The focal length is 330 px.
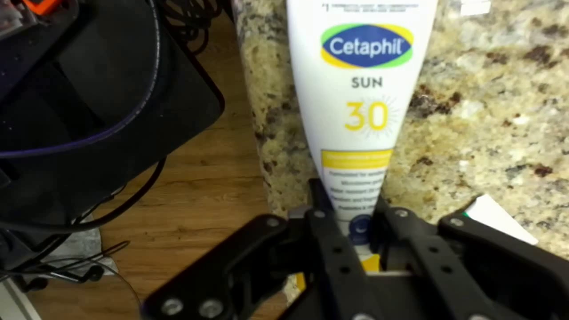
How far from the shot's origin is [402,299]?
0.09 metres

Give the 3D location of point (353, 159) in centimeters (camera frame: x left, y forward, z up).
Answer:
(-3.0, 14.0, 0.1)

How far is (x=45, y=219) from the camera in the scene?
1.299 ft

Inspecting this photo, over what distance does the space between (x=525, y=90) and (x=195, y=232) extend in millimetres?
1315

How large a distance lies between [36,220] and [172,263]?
110.8 cm

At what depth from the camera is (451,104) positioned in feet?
0.52

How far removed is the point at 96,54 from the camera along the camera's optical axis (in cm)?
31.2

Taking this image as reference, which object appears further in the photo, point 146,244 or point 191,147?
point 146,244

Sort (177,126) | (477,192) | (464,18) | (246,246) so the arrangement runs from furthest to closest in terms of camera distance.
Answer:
1. (177,126)
2. (477,192)
3. (464,18)
4. (246,246)

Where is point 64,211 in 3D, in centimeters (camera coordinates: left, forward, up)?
(26.1, 38.8, -5.9)

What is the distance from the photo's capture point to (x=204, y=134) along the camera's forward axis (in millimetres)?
1137

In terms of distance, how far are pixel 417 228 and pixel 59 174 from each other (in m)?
0.39

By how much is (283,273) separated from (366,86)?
0.08 meters

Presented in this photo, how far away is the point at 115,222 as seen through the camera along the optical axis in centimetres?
136.0

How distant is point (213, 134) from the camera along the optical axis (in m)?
1.13

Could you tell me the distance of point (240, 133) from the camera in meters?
1.11

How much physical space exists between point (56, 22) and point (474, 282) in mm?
367

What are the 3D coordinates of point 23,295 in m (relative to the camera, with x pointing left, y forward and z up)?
(1.287, 1.612, -0.660)

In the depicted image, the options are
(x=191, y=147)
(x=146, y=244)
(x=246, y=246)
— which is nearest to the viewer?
(x=246, y=246)

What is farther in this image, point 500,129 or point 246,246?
point 500,129

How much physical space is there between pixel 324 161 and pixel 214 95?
19.2 centimetres

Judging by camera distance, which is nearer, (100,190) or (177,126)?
(177,126)

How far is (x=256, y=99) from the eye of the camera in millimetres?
174
